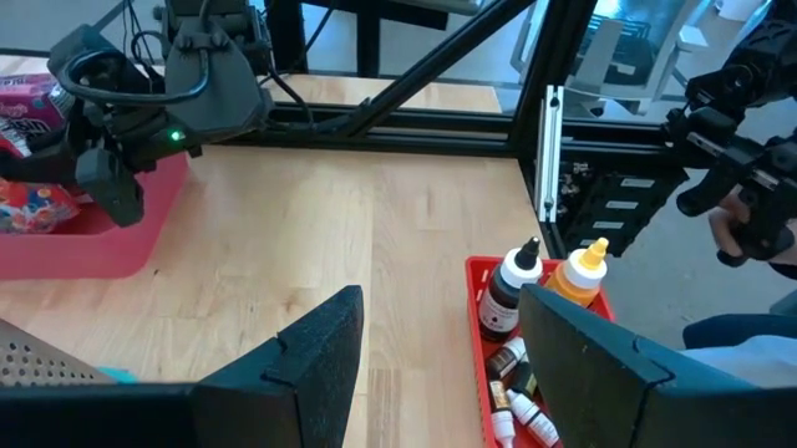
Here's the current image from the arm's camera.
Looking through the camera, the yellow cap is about twenty-eight centimetres away.
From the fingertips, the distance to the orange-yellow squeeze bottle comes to twenty-two centimetres.
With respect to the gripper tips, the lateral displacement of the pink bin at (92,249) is twenty-six centimetres left.
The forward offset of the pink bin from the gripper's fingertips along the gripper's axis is twenty centimetres.
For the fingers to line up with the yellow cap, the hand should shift twelve centimetres right.
